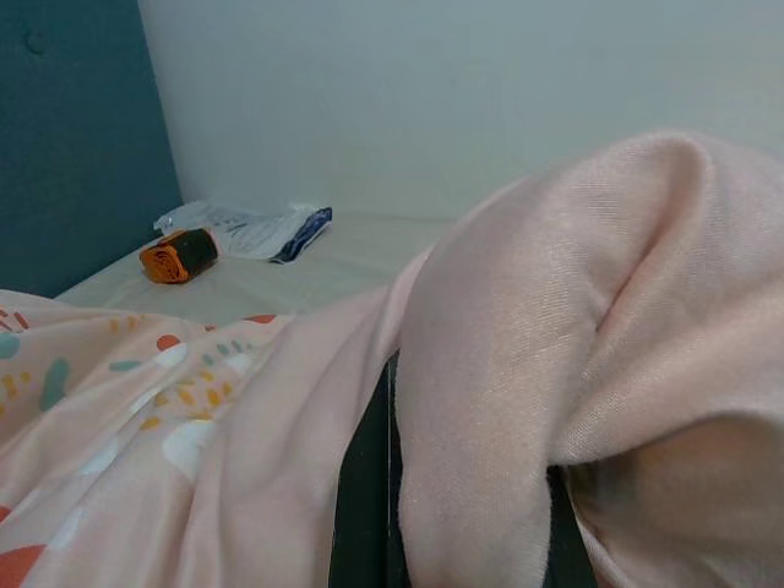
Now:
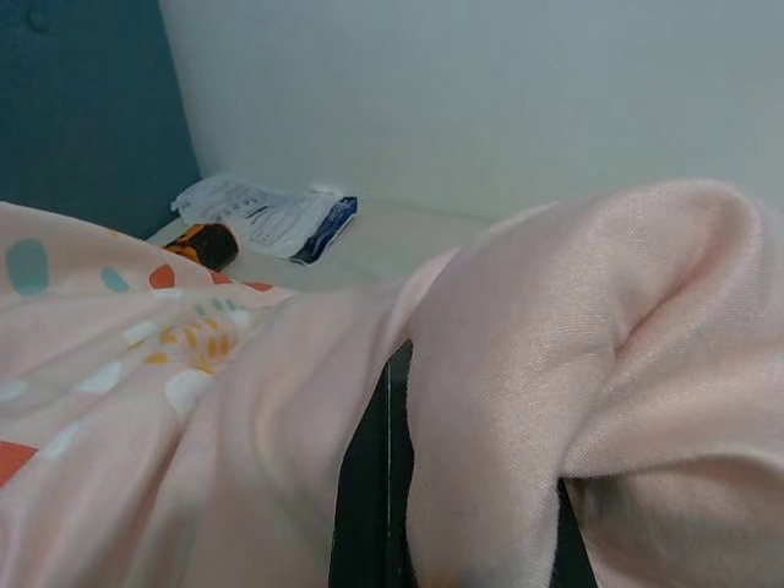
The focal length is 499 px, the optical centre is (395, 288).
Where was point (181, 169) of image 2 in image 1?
[164, 191]
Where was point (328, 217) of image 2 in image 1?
[305, 225]
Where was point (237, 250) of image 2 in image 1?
[217, 255]
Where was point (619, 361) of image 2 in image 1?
moved
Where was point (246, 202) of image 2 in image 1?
[227, 221]
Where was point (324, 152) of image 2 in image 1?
[298, 169]
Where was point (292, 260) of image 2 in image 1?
[270, 261]
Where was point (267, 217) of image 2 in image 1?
[247, 230]
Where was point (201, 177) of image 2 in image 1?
[183, 201]
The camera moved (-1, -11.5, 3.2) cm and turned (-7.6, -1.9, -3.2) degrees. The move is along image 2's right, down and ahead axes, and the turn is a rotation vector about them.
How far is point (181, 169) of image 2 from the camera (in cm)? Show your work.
In image 1: (164, 191)
Lens distortion: small
Corrected for the turn = (164, 191) rotated by (7.6, 1.9, 3.2) degrees = (183, 109)
Shift in y = 109 - 169 = -60 px
Pixels from centre = 109 - 288 = -179 px
Depth = (focal length * move down - pixels from centre * move ahead) / shift = (499 * (-11.5) - (-179) * 3.2) / (-60) = (-5738.5 - (-572.8)) / (-60) = -5165.7 / (-60) = 86.1 cm
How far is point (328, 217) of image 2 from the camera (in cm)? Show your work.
In image 1: (305, 225)
Lens distortion: small
Corrected for the turn = (305, 225) rotated by (7.6, 1.9, 3.2) degrees = (325, 152)
Shift in y = 152 - 217 = -65 px
Pixels from centre = 152 - 288 = -136 px
Depth = (focal length * move down - pixels from centre * move ahead) / shift = (499 * (-11.5) - (-136) * 3.2) / (-65) = (-5738.5 - (-435.2)) / (-65) = -5303.3 / (-65) = 81.6 cm
